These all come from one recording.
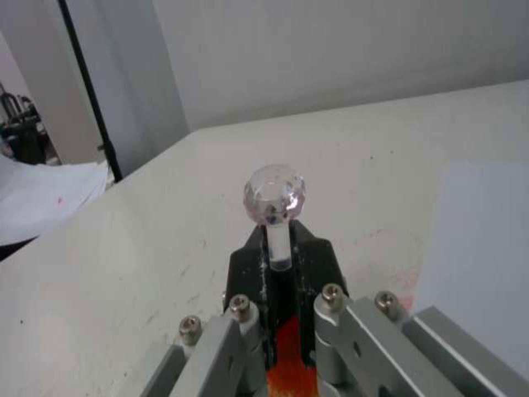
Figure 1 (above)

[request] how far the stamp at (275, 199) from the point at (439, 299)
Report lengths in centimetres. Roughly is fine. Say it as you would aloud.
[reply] Twelve centimetres.
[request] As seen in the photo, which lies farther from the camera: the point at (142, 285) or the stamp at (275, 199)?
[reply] The point at (142, 285).
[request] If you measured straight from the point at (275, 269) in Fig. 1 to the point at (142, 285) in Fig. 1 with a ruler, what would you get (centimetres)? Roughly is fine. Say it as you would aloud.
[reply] Nineteen centimetres.
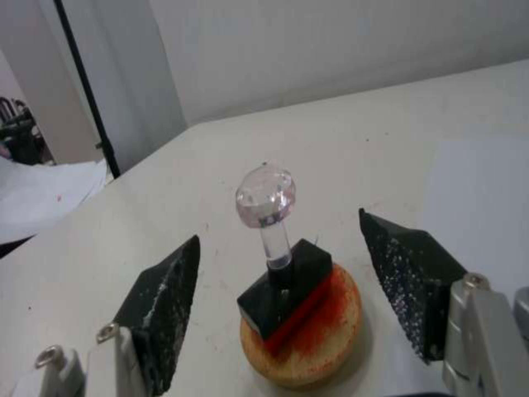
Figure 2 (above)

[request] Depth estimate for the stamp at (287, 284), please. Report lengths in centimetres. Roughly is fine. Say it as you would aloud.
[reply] Fourteen centimetres.
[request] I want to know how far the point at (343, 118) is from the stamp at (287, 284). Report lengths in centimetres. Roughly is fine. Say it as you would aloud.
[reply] Thirty centimetres.
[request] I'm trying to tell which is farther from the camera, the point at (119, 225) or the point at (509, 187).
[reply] The point at (119, 225).
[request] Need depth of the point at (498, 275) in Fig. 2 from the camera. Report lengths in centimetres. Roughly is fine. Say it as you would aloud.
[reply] Fifteen centimetres.
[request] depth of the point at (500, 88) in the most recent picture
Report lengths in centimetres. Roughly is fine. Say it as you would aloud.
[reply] Thirty-one centimetres.
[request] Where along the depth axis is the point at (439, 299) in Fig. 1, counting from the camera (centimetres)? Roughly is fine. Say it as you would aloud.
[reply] Sixteen centimetres.
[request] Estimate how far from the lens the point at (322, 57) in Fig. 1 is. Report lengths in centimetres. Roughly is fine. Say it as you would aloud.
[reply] Forty-eight centimetres.
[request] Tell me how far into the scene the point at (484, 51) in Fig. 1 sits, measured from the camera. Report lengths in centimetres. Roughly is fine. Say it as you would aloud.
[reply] Thirty-five centimetres.
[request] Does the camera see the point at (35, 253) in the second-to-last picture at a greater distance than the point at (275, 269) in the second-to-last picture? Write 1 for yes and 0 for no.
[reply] 1
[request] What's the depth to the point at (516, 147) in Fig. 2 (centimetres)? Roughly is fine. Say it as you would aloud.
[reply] Twenty-two centimetres.
